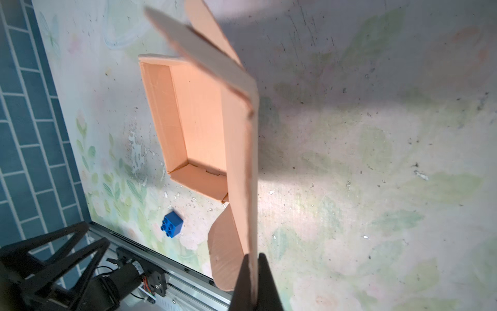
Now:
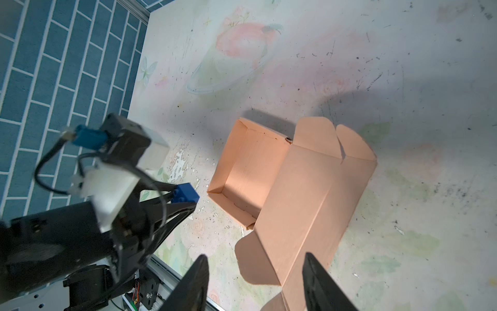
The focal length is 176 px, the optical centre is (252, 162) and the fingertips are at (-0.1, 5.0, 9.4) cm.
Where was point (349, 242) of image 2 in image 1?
[353, 202]
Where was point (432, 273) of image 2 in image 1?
[468, 220]
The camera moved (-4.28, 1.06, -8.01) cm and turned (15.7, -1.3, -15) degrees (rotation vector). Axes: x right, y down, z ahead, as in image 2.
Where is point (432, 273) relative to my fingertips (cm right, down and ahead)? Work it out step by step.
Match in image 1: (468, 220)
Lens distortion: small
Without the rotation = (468, 220) rotated by (-15.7, 1.3, 15) degrees = (490, 356)
Disparity in y = 356 - 273 = 83 px
Pixels from centre = 356 - 162 = 194 px
Depth = (focal length × move down - pixels from centre × move ahead) / disparity = (176 × 1.06 - 194 × (-8.01)) / 83 = (186.56 - (-1553.94)) / 83 = 1740.5 / 83 = 21.0 cm
Right of the camera ≈ 21.7 cm
Down from the camera ≈ 12.4 cm
From the fingertips = (right, down, depth) - fingertips = (21.7, 12.4, 21.0) - (-0.1, 5.0, 9.4) = (21.8, 7.4, 11.6) cm
Is that point where the fingertips would close? no
